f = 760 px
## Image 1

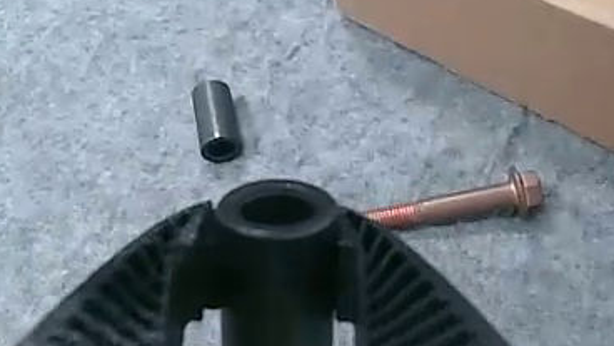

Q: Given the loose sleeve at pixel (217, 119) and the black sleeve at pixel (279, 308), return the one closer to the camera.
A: The black sleeve
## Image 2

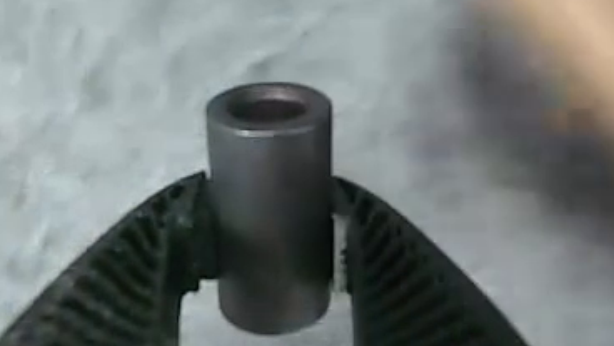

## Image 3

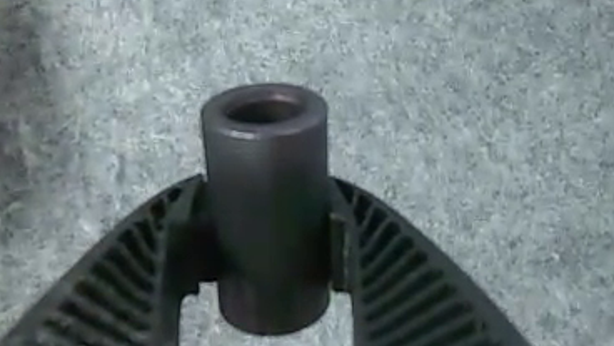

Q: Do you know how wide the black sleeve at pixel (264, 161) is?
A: 1.9 centimetres
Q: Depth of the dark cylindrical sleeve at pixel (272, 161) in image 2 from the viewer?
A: 11.6 centimetres
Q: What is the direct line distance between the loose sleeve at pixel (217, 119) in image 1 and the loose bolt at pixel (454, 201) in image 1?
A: 10.1 centimetres
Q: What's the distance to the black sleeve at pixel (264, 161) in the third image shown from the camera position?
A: 11.8 centimetres
